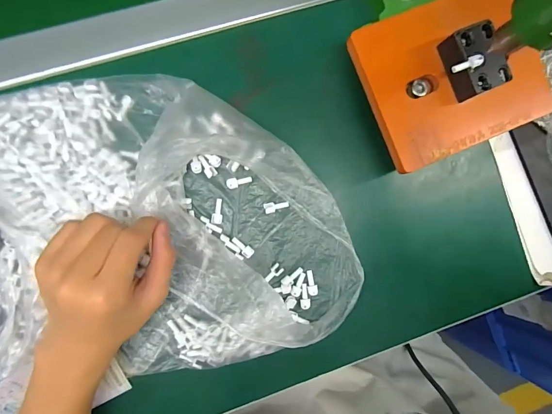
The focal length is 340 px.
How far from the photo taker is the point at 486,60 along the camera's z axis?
0.278 metres

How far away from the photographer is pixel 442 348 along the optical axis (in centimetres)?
44.4

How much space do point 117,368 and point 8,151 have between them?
20.7 centimetres

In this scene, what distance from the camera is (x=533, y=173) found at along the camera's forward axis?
35.6 cm

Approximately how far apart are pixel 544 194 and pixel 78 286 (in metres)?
0.435

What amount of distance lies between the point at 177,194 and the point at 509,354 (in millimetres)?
886

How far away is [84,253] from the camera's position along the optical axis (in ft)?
0.759

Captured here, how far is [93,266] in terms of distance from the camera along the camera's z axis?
0.224 meters

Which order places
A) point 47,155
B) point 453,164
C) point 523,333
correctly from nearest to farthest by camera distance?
point 47,155
point 453,164
point 523,333

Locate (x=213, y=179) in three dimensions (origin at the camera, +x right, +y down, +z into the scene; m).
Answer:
(-0.059, -0.026, 0.323)

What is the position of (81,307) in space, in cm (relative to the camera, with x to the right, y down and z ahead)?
(-12.3, 6.3, 21.6)

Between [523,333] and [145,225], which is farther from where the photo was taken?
[523,333]

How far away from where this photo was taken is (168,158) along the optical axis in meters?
0.271

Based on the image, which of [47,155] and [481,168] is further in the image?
[481,168]

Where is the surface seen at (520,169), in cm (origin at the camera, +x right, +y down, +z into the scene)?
(25.6, -3.9, 35.8)

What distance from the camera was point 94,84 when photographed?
0.995 ft

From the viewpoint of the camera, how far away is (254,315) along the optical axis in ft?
0.978

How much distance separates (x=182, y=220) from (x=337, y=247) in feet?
0.487

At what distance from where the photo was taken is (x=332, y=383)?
35.9 cm

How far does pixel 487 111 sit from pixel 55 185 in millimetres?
382

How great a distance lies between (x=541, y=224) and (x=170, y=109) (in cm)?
39.1

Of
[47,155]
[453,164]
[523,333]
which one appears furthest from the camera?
[523,333]

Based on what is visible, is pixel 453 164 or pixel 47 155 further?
pixel 453 164
